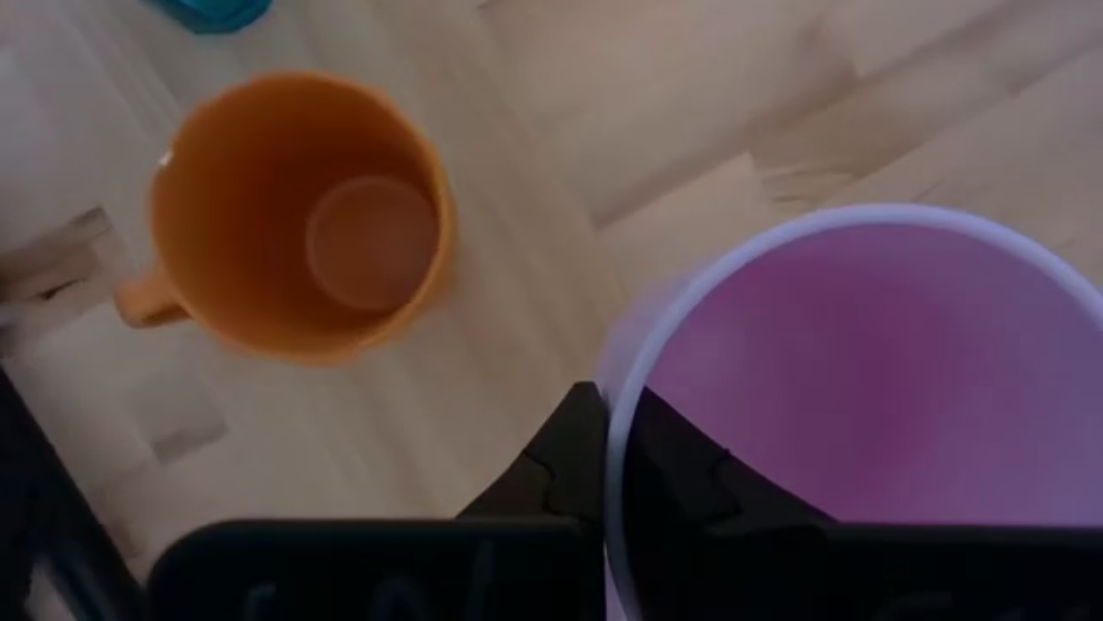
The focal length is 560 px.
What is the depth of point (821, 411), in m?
0.147
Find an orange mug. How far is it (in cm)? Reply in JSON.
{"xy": [300, 197], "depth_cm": 24.4}
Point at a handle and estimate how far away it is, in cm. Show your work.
Position in the image: (147, 304)
Edges: (135, 277), (158, 324)
Apparent size = √((158 - 135)² + (324 - 277)²) = 52 px
Physical size ≈ 1.6 cm
Distance from the camera = focal length × physical size / apparent size = 560 × 1.6 / 52 = 17.2 cm
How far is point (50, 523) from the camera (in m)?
0.276
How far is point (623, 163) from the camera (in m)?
0.310
